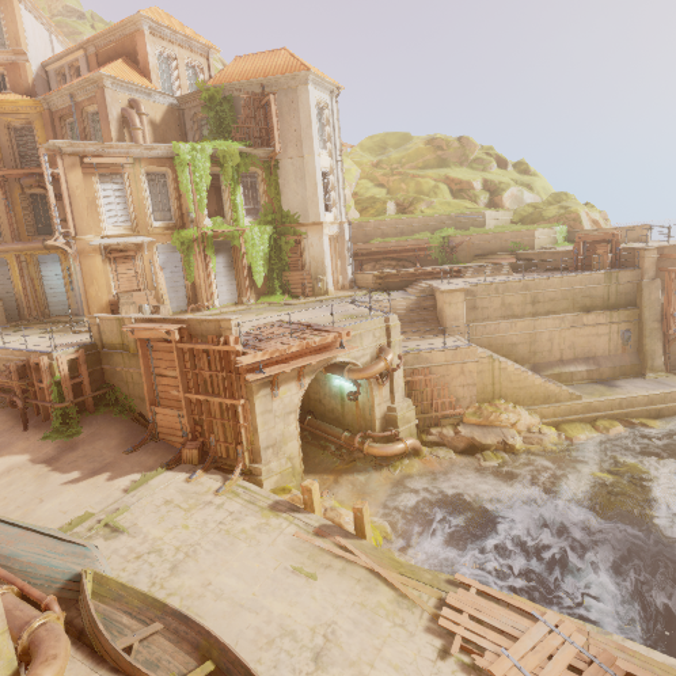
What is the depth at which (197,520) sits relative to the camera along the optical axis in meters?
13.2

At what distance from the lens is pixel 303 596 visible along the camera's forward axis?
11029 mm

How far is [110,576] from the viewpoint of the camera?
34.1 feet

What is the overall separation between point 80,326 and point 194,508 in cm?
1407

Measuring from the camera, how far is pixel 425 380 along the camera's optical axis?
20454mm

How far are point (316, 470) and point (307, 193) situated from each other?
628 inches

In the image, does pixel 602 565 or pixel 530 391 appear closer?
pixel 602 565

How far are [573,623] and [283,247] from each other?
2239 centimetres

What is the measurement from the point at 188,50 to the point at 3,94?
466 inches

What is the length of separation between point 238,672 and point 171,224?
2123cm

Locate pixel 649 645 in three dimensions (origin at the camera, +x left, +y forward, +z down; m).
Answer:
(-8.05, 11.50, 7.91)

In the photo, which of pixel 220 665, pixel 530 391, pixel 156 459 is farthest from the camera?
pixel 530 391

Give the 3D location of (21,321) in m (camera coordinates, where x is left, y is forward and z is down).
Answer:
(20.11, 27.63, -1.13)

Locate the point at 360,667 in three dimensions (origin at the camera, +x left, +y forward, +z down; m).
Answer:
(-0.48, 9.49, 6.96)

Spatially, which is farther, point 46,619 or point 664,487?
point 664,487

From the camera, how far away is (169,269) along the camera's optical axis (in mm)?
24227

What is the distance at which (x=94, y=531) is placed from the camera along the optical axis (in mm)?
12601

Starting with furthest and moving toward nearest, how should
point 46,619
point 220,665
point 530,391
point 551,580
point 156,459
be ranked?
point 530,391, point 156,459, point 551,580, point 220,665, point 46,619

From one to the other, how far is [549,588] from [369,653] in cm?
687

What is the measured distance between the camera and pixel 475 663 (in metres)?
9.55

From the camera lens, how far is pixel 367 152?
4485 cm

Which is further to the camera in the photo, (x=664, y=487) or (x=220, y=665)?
(x=664, y=487)

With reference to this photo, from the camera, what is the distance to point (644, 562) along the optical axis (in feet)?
46.4
